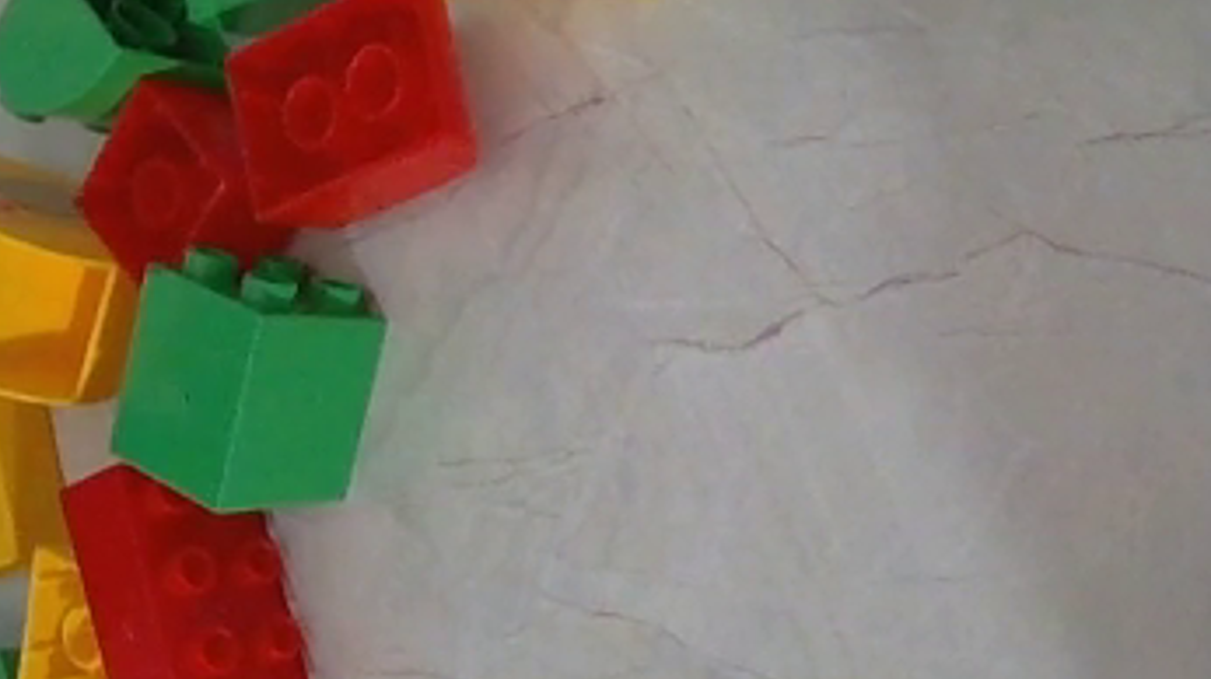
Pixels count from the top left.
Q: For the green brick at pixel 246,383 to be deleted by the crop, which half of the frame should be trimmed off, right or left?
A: Left.
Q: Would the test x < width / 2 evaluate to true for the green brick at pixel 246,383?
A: Yes.
